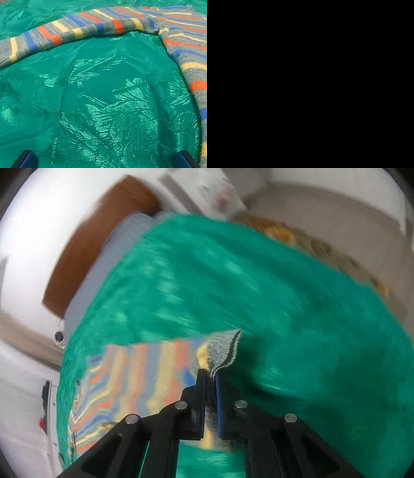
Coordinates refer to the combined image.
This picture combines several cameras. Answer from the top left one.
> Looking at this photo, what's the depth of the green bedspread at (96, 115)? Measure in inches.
Approximately 4.4 in.
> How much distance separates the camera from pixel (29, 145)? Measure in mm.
Approximately 97 mm.
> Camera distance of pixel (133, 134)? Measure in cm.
Approximately 10.2 cm.
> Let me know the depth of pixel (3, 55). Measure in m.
Approximately 0.187 m.
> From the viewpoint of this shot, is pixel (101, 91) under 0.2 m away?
Yes.
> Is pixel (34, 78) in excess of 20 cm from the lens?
No.
